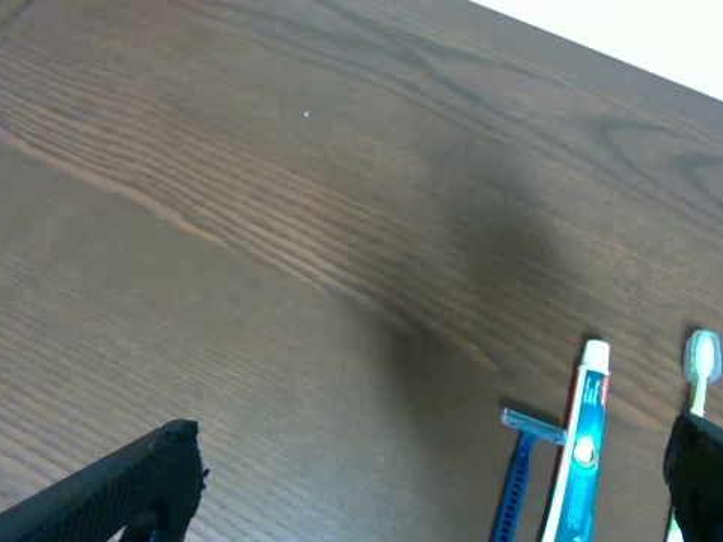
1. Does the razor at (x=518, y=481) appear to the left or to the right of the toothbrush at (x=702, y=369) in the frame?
left
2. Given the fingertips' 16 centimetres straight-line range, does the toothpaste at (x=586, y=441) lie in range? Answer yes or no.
no
